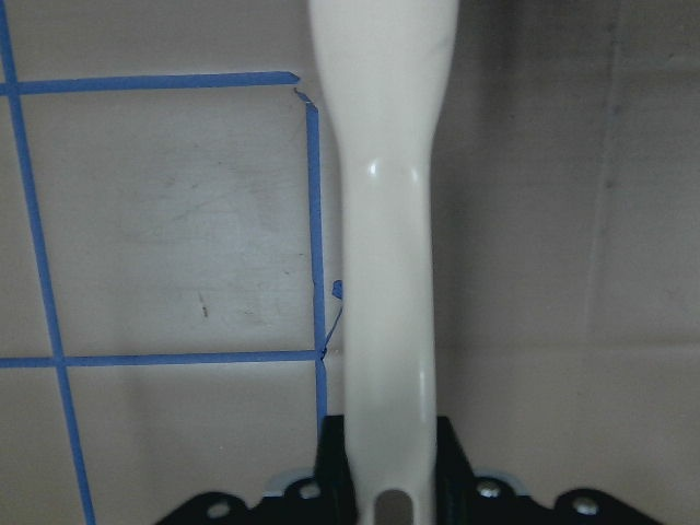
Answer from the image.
Prompt: Work out how far the point at 146,392 is from the camera's viewpoint. (Unit: millimetres) Tell me briefly.
Response: In camera coordinates, the point at 146,392 has a depth of 454 millimeters.

Prompt: Tell me if the point at 217,502 is farther away than the point at 105,354.
Response: no

Prompt: Judging by depth only, is the point at 627,76 nearer to the viewer than the point at 656,479?
Response: yes

